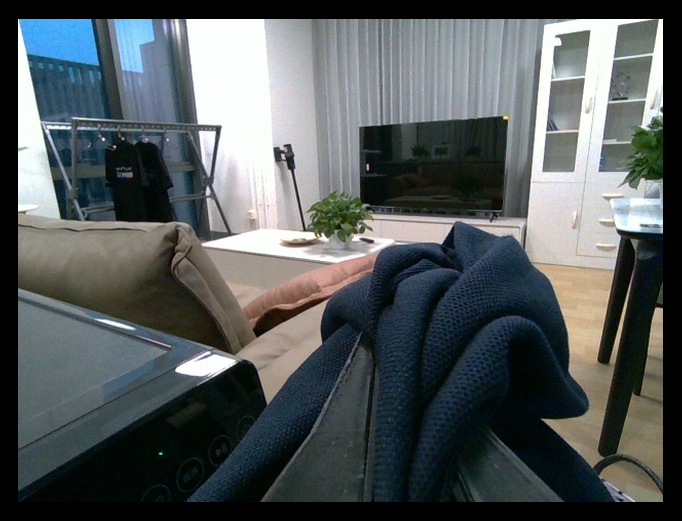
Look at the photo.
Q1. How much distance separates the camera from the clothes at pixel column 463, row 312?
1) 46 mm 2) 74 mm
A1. 2

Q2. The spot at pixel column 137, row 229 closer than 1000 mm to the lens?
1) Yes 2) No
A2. 1

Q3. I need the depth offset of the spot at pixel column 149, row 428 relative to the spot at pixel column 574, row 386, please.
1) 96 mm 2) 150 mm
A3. 2

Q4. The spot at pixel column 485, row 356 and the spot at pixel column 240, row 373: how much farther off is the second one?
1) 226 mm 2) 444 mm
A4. 1

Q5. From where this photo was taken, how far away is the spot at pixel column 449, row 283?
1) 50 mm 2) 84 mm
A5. 2

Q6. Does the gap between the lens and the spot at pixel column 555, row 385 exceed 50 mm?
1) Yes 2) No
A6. 1

